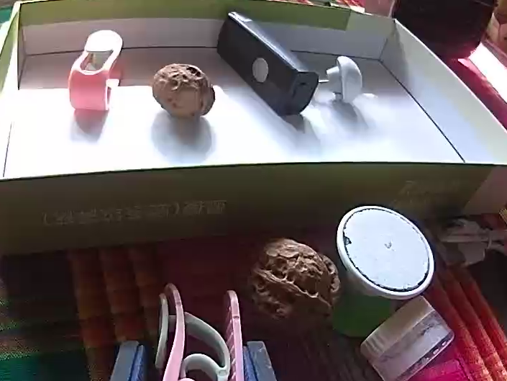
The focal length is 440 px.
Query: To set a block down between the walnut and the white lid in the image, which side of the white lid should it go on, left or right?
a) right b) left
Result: b) left
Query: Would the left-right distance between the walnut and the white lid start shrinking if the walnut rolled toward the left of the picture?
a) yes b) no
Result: b) no
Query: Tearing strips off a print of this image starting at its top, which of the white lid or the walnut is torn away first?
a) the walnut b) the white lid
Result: a) the walnut
